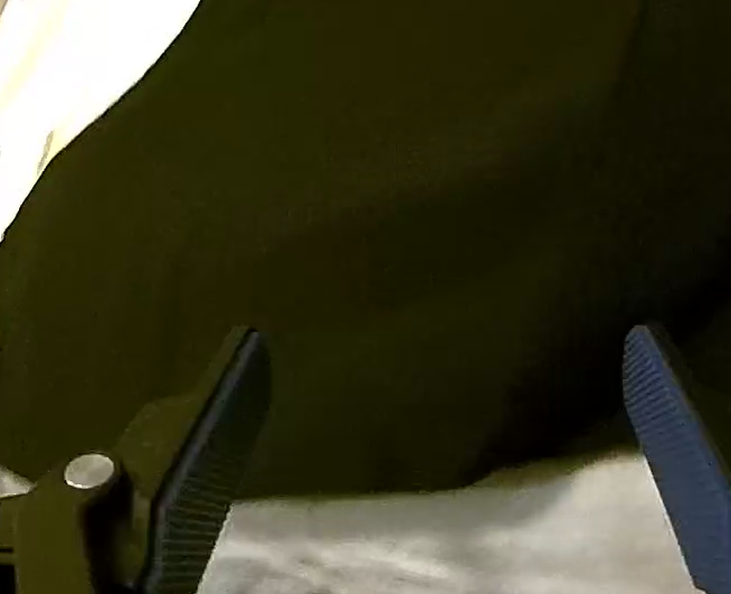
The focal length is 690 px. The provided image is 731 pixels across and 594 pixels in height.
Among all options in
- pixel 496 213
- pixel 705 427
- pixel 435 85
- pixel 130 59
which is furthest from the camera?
pixel 130 59

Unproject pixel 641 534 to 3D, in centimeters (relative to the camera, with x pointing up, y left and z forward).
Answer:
(-5.5, -5.8, 13.7)

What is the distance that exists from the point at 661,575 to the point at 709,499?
7.4 centimetres

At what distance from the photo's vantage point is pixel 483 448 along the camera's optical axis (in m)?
0.164

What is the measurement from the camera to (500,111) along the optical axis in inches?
7.12

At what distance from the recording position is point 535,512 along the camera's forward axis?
0.512ft

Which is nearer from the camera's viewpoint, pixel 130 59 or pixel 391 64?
pixel 391 64

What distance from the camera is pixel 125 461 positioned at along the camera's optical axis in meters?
0.085

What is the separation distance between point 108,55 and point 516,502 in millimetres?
493

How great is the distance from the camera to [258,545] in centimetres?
22.0

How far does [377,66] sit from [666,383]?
166 millimetres

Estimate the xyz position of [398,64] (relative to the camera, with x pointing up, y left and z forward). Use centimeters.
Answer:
(7.6, -1.0, 21.7)

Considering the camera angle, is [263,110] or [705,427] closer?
[705,427]

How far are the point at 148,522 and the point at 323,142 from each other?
0.176 m

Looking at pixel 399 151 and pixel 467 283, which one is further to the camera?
pixel 399 151

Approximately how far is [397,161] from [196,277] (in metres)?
0.102

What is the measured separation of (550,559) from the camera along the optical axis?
5.99 inches

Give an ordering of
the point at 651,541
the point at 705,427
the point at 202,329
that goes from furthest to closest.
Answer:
1. the point at 202,329
2. the point at 651,541
3. the point at 705,427

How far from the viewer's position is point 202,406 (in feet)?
0.312

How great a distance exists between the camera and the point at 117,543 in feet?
0.238

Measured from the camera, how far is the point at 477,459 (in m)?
0.165

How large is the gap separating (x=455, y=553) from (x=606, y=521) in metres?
0.043

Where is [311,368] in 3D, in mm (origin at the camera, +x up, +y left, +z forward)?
(-22, 17, 210)
